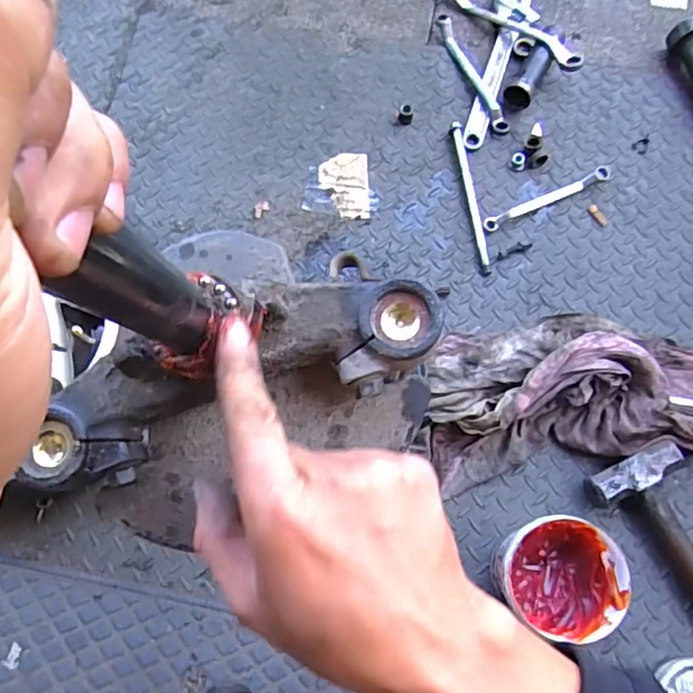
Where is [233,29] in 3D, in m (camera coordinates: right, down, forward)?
(-0.165, -0.459, 0.867)

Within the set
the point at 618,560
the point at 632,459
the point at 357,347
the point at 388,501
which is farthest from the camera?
the point at 632,459

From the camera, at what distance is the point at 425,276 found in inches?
30.14

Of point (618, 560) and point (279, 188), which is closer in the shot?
point (618, 560)

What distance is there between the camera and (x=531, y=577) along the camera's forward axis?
591 mm

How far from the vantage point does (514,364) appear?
697 millimetres

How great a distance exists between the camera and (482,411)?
2.190ft

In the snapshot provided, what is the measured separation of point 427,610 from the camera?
218 millimetres

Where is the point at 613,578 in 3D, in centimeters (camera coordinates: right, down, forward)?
(27.4, 23.8, 56.6)

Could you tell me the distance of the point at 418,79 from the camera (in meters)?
0.850

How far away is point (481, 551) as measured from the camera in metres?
0.656

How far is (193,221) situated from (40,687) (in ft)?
1.921

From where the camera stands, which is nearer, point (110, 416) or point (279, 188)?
point (110, 416)

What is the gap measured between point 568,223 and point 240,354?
65.9cm

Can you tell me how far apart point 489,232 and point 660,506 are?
396 mm

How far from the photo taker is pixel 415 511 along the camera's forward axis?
0.756 ft

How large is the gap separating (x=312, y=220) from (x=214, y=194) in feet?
0.468

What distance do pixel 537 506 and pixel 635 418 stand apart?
0.152 meters

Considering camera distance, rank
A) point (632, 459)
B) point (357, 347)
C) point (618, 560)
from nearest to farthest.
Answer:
point (357, 347)
point (618, 560)
point (632, 459)

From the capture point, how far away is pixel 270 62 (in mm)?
855

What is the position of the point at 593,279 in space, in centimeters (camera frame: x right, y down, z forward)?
(32.4, -8.7, 75.8)

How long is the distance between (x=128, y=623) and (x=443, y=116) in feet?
2.536
